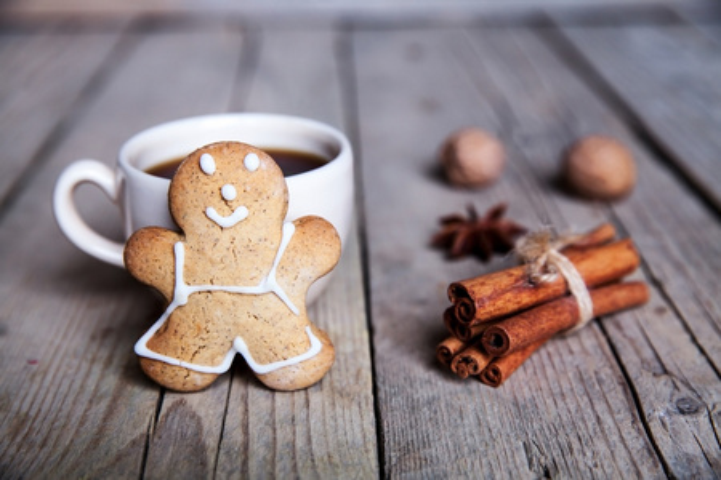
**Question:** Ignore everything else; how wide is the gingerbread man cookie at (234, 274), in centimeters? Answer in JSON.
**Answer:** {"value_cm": 7.7}

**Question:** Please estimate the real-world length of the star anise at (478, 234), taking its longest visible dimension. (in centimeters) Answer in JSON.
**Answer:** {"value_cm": 3.9}

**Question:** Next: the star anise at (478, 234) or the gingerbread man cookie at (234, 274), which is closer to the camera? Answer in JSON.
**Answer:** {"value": "gingerbread man cookie"}

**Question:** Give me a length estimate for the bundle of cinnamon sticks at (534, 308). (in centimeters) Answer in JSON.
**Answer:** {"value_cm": 7.7}

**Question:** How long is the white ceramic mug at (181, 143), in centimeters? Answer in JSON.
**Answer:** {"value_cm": 10.7}

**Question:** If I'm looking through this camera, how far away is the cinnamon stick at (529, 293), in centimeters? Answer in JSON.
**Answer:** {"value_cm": 40.5}

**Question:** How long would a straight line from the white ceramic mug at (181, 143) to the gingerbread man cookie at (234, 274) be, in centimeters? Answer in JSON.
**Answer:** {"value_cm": 8.5}

